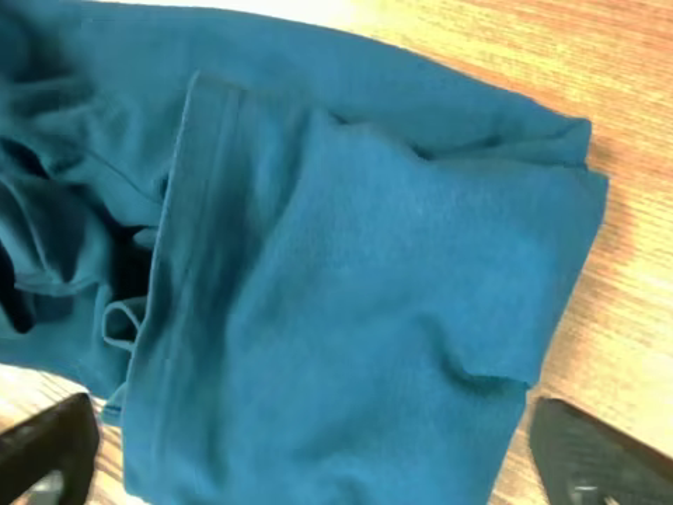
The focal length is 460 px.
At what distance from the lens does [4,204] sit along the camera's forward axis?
0.214 metres

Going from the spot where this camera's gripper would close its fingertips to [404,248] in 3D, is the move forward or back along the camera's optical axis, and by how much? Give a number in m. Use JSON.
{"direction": "forward", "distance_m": 0.101}

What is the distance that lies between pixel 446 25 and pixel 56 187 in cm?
21.7

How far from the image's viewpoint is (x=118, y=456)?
30.0 centimetres

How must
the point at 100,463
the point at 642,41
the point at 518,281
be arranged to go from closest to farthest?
the point at 518,281, the point at 642,41, the point at 100,463

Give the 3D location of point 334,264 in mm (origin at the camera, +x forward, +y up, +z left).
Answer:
(208, -5, 1)

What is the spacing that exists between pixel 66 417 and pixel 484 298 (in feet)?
0.507

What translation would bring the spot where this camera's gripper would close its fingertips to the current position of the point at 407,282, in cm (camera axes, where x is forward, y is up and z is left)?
(10.6, 2.1, -3.4)

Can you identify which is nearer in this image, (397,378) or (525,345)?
(525,345)

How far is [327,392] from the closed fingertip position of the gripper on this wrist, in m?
0.129

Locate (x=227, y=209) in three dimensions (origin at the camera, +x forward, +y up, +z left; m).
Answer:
(0.211, 0.020, 0.051)

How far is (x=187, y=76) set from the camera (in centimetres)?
23.8

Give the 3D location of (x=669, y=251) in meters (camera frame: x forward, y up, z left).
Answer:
(0.205, 0.000, -0.148)

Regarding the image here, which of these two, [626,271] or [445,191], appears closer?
[445,191]

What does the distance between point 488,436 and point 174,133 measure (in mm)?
206

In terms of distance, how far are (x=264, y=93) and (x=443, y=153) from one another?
0.088 metres

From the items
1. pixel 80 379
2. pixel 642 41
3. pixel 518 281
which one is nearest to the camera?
pixel 518 281

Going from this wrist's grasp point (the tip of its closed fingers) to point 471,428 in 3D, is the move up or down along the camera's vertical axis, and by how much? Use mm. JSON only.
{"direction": "down", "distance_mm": 41}

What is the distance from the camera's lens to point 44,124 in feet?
0.794

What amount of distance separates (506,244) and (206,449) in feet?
0.579

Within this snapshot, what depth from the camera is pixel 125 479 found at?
0.247 metres

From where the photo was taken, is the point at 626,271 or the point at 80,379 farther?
the point at 80,379

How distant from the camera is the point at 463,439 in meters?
0.197

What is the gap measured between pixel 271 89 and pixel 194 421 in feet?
0.571

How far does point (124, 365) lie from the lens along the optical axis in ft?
0.793

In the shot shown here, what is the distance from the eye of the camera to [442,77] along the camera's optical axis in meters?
0.214

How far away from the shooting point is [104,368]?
0.808ft
